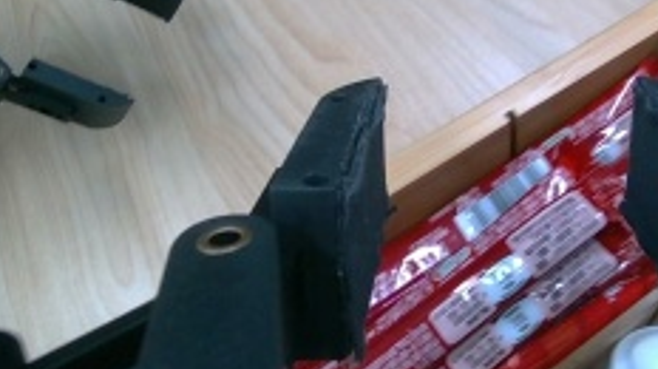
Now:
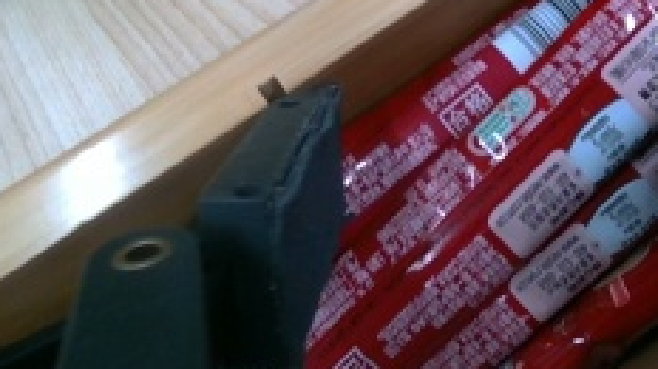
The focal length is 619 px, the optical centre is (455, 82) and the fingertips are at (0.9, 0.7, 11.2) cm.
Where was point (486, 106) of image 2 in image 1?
[445, 256]
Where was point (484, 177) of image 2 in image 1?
[433, 291]
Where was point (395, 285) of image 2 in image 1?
[376, 345]
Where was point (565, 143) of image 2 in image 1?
[478, 274]
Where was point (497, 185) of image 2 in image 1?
[437, 295]
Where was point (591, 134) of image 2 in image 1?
[495, 272]
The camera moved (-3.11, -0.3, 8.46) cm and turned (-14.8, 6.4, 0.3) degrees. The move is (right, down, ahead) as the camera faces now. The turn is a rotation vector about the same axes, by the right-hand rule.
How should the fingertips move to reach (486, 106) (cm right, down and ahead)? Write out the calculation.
Match in image 1: (445, 256)
Lens distortion: small
Corrected for the turn = (445, 256) rotated by (14.8, -6.4, -0.3) degrees = (377, 92)
Disparity in x = 377 - 486 = -109 px
Pixels from centre = 377 - 455 = -78 px
Depth = (focal length * move right - pixels from centre * move ahead) / disparity = (619 * (-3.11) - (-78) * 8.46) / (-109) = (-1925.09 - (-659.88)) / (-109) = -1265.21 / (-109) = 11.6 cm
Right of the camera = (x - centre x) * depth / focal length = (486 - 455) * 11.6 / 619 = 0.6 cm
Down from the camera = (y - centre y) * depth / focal length = (106 - 82) * 11.6 / 619 = 0.4 cm
Offset = (right, down, depth) - fingertips = (0.6, 0.4, 11.6) - (0.9, 0.7, 11.2) = (-0.3, -0.3, 0.4) cm
Would closing now pinch that exact spot? maybe
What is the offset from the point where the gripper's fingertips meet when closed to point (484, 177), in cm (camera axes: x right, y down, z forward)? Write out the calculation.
Match in image 1: (433, 291)
Lens distortion: small
Corrected for the turn = (433, 291) rotated by (14.8, -6.4, -0.3) degrees = (366, 125)
Disparity in x = 366 - 484 = -118 px
Pixels from centre = 366 - 455 = -89 px
Depth = (focal length * move right - pixels from centre * move ahead) / disparity = (619 * (-3.11) - (-89) * 8.46) / (-118) = (-1925.09 - (-752.94)) / (-118) = -1172.15 / (-118) = 9.9 cm
Right of the camera = (x - centre x) * depth / focal length = (484 - 455) * 9.9 / 619 = 0.5 cm
Down from the camera = (y - centre y) * depth / focal length = (177 - 82) * 9.9 / 619 = 1.5 cm
Offset = (right, down, depth) - fingertips = (0.5, 1.5, 9.9) - (0.9, 0.7, 11.2) = (-0.4, 0.8, -1.3) cm
Would closing now pinch that exact spot? yes
